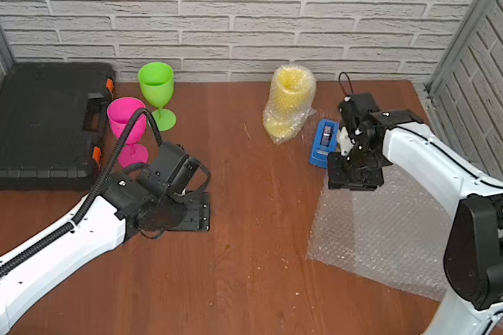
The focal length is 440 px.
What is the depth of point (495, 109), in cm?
101.7
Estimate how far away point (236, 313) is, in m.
0.847
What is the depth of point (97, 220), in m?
0.524
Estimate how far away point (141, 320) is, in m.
0.835
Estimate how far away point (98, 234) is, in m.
0.516
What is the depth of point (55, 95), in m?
1.113
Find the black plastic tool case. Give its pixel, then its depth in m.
(44, 127), 1.039 m
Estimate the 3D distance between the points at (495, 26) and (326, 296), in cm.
73.9
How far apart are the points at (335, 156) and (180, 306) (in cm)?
42.1
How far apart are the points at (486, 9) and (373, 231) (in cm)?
59.1
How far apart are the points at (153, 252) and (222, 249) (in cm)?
14.6
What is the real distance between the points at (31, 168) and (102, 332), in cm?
37.5
